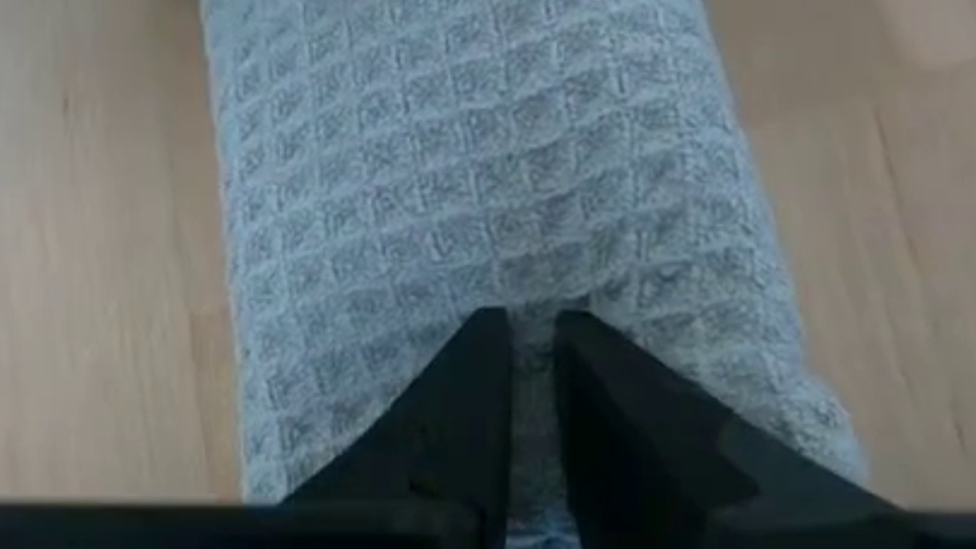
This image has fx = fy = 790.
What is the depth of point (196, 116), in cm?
15.5
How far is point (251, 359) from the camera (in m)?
0.13
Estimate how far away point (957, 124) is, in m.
0.12
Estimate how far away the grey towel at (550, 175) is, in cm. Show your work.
True size ≈ 8.6 cm
Opposite edges: (224, 207), (747, 156)
Size in the image = √((747 - 224)² + (207 - 156)²) = 525 px
Depth = focal length × true size / size in the image = 790 × 8.6 / 525 = 12.9 cm
